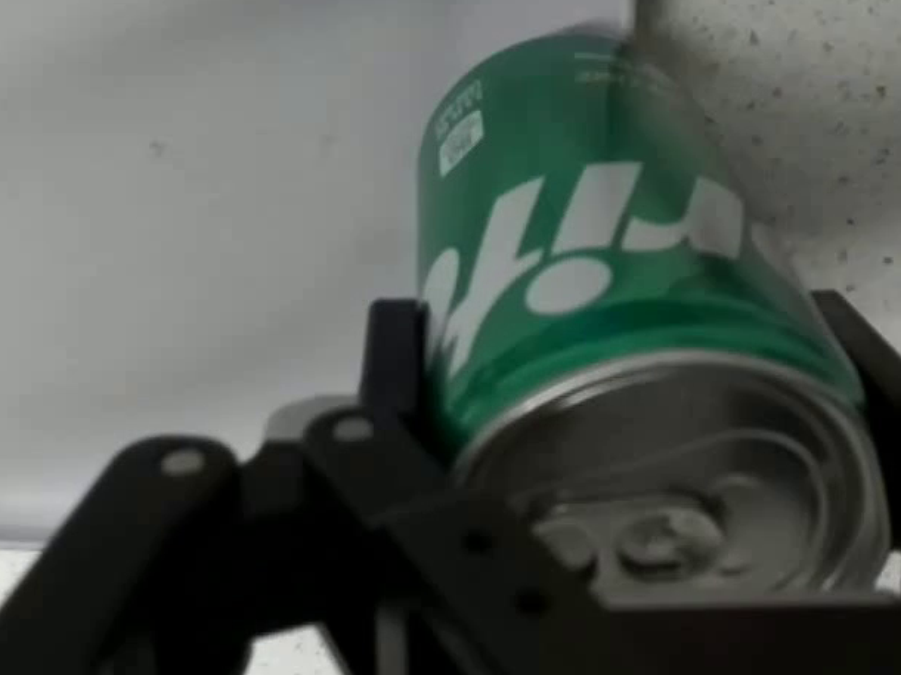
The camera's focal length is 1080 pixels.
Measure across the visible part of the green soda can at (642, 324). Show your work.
Actual span ≈ 5.0 cm
Endpoints: (429, 367), (805, 292)
Span in the image = √((805 − 429)² + (367 − 292)²) = 383 px
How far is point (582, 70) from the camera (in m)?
0.186
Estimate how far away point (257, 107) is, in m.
0.229
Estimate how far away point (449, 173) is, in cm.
17.9
